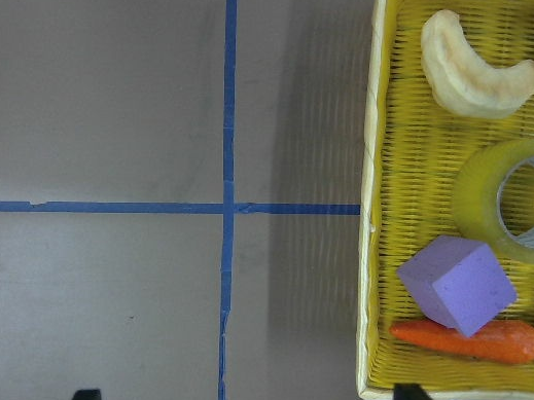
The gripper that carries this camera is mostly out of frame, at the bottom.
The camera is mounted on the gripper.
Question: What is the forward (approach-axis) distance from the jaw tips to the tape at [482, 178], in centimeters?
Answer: 26.9 cm.

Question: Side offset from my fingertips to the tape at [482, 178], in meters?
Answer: 0.225 m to the right.

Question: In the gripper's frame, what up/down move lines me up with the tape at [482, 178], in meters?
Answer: 0.072 m up.

